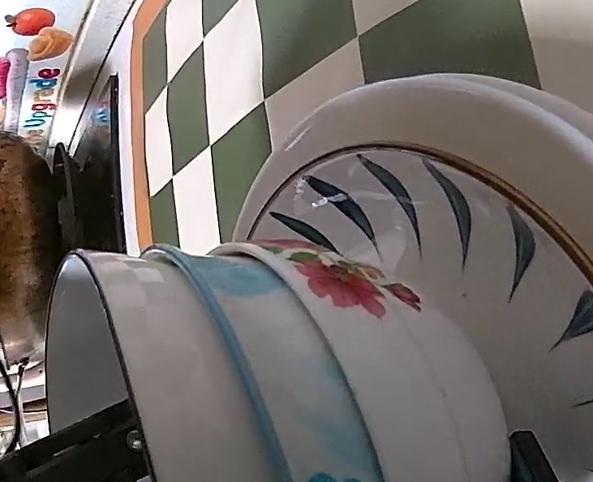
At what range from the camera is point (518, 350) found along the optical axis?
10.4cm

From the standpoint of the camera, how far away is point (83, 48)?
56.4cm

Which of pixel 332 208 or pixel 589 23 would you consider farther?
pixel 332 208

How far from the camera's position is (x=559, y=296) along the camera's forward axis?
93mm

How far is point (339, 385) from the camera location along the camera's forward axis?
76mm

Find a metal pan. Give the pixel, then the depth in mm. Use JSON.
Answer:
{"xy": [18, 241], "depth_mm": 475}

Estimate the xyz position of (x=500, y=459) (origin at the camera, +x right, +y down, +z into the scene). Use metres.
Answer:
(0.039, 0.043, 0.086)

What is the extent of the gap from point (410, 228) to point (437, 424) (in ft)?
0.21

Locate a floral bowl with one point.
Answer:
(440,363)

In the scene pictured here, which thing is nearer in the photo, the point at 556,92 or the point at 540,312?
the point at 540,312

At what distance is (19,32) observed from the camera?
0.50m

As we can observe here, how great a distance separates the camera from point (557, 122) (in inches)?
3.32

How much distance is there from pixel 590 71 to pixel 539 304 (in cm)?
6.5

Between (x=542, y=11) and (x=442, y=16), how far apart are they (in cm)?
3.8

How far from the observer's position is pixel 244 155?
0.27 metres

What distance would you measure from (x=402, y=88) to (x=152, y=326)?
0.09 m

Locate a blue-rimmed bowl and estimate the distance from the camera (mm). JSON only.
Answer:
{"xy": [302, 436], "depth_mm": 68}

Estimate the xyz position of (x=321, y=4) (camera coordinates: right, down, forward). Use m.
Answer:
(0.007, -0.105, 0.206)

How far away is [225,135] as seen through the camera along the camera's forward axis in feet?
0.94

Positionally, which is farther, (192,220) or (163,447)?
(192,220)
